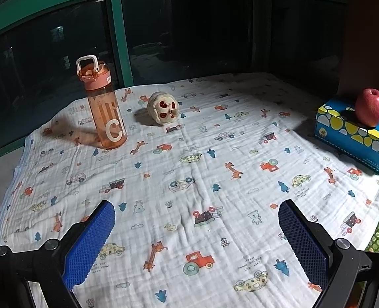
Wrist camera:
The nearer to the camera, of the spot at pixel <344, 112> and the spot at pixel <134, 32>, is the spot at pixel <344, 112>.
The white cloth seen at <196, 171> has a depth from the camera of 40.9 centimetres.
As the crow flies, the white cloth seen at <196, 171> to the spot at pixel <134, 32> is 51.1 centimetres.
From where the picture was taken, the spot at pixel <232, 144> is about 46.7 centimetres away.
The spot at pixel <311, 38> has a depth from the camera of 59.4 centimetres.
